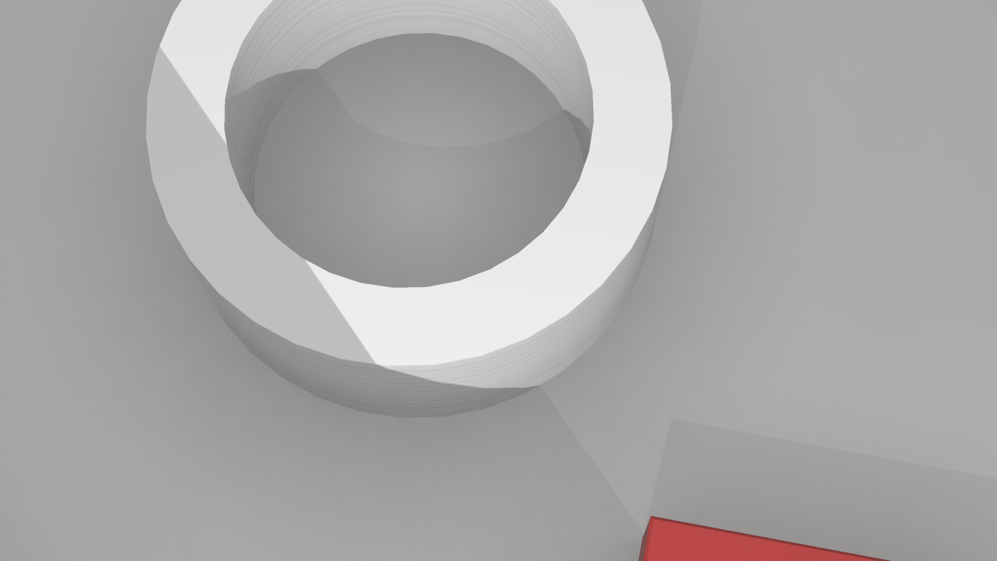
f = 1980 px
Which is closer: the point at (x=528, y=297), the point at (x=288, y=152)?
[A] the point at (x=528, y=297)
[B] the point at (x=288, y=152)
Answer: A
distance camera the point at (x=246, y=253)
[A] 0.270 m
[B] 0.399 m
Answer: B
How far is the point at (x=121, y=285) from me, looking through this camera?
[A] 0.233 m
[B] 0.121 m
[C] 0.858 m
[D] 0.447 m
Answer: D
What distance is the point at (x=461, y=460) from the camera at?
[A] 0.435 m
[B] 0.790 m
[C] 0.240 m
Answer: A
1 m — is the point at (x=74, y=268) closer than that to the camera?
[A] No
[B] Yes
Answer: B
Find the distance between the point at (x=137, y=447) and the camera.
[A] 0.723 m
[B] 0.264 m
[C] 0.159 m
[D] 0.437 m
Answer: D
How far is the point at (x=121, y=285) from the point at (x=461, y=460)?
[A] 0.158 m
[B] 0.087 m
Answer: B
